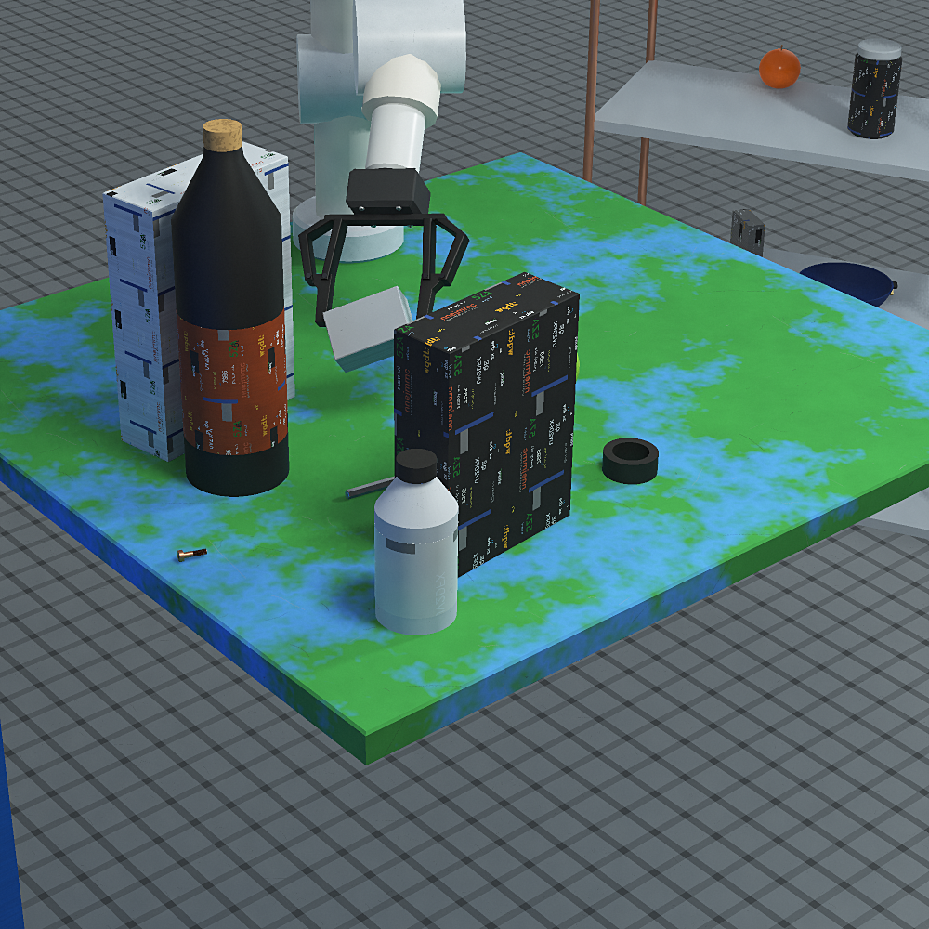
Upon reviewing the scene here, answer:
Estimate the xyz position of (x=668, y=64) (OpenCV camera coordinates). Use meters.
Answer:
(0.349, -0.685, 3.649)

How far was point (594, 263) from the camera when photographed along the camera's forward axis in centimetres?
220.3

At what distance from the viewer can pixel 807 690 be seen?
10.349 feet

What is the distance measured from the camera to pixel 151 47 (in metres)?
5.647

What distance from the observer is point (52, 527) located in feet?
11.576

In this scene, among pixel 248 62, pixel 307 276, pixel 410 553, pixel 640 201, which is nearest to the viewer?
pixel 410 553

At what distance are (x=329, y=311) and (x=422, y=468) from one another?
1.072 ft

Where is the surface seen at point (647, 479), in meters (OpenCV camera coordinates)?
(0.156, 0.013, 1.811)

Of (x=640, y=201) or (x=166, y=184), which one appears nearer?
(x=166, y=184)

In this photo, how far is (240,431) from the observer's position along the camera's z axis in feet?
5.744

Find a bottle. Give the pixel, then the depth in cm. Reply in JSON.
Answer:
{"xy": [230, 322], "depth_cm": 170.1}

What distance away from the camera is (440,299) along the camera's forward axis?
6.960 ft

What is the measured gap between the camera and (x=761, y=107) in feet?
11.391

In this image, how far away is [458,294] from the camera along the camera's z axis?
6.993ft

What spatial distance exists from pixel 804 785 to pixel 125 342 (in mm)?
1489

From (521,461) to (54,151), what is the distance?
3.533m

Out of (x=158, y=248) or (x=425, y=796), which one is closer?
(x=158, y=248)

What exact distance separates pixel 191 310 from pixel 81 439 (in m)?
0.220
